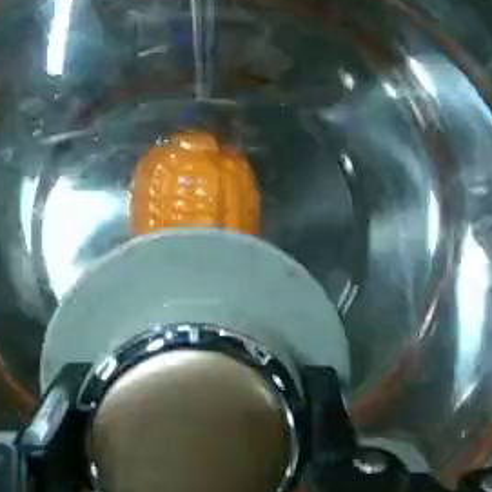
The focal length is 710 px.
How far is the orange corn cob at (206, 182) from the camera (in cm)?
23.1
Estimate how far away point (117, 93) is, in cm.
21.9
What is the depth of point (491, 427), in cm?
19.2
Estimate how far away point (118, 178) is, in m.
0.234
